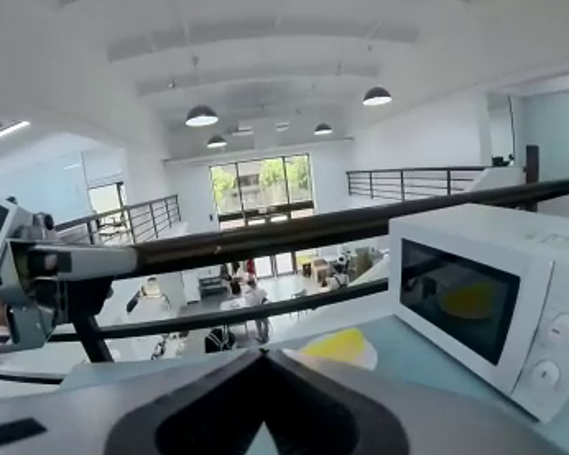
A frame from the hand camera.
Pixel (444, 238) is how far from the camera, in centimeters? 40.5 centimeters, roughly.
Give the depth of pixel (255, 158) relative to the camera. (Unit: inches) Approximately 262.5 inches.
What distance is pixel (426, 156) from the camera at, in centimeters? I'd say 478.9 centimeters.
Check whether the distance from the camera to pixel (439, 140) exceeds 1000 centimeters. no
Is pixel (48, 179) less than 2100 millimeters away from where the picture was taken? no
